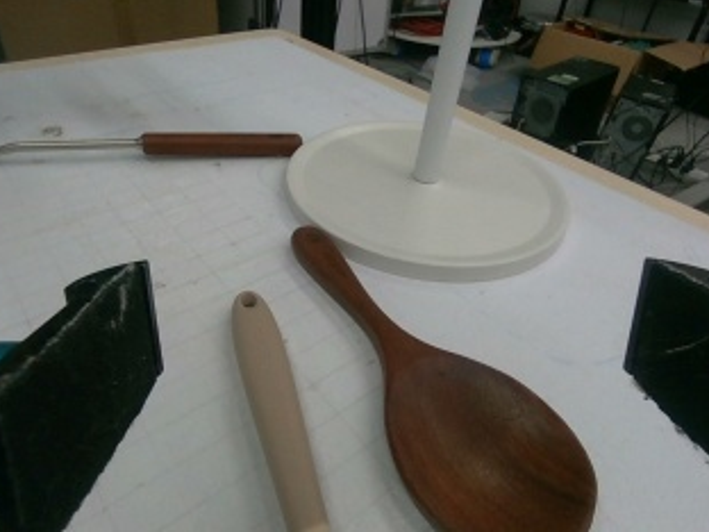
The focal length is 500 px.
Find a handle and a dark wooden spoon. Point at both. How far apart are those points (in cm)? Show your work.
Handle: pixel (262, 367), depth ≈ 21.8 cm
Dark wooden spoon: pixel (489, 458), depth ≈ 19.1 cm
Offset across the image ≈ 9.7 cm
Depth offset = 21.8 - 19.1 = 2.7 cm
Total distance = √(offset across the image² + depth offset²) = √(9.7² + 2.7²) = 10.1 cm
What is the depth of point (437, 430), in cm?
19.9
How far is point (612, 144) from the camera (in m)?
1.54
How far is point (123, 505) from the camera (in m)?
0.18
